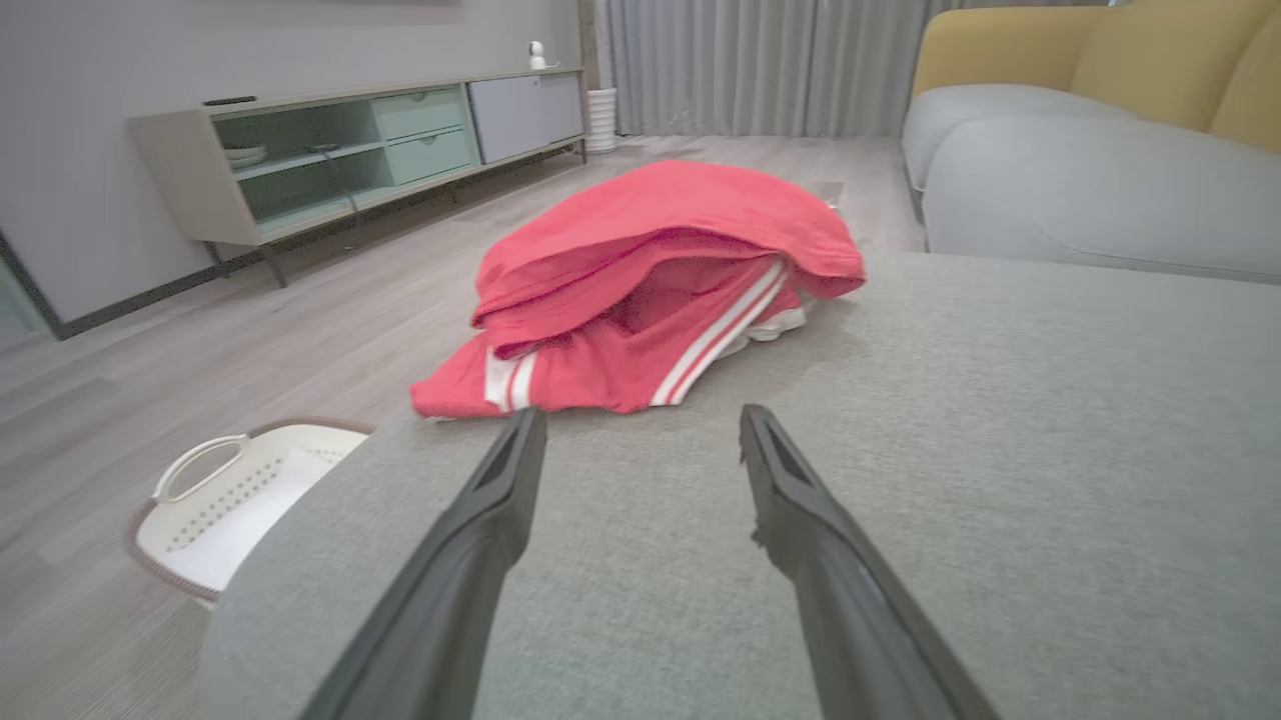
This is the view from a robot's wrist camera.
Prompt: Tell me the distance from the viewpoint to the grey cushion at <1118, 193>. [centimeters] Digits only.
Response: 58.3

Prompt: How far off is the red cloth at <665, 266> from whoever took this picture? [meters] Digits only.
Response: 0.249

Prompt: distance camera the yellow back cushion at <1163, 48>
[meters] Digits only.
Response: 1.320

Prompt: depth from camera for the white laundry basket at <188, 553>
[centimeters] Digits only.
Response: 51.8

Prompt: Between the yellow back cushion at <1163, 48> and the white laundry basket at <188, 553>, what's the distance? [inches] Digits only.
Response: 97.6

